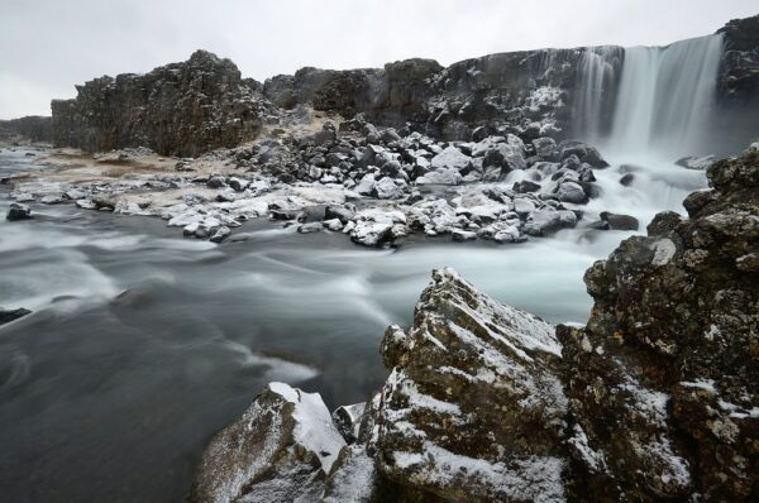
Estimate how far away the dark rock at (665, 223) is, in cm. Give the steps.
Endpoints: (674, 211), (652, 236)
Real span ≈ 20.2 cm
Apparent span = √((674 - 652)² + (236 - 211)²) = 33 px
Focal length ≈ 400 px
Distance = focal length × real span / apparent span = 400 × 20.2 / 33 = 244.8 cm
